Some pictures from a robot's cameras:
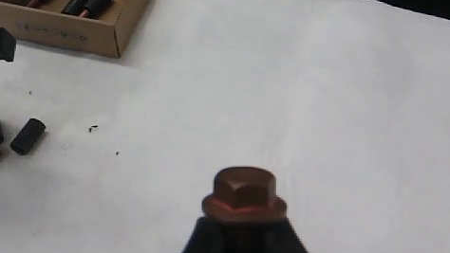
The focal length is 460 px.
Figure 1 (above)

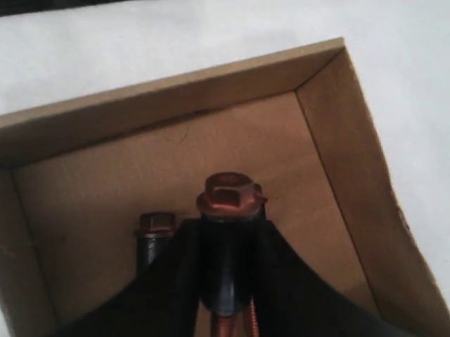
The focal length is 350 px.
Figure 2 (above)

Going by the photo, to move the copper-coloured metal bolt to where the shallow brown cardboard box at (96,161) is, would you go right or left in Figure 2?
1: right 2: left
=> 2: left
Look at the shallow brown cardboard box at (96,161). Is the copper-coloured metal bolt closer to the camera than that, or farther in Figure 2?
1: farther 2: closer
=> 2: closer
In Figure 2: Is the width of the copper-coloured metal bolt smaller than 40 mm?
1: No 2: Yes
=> 2: Yes
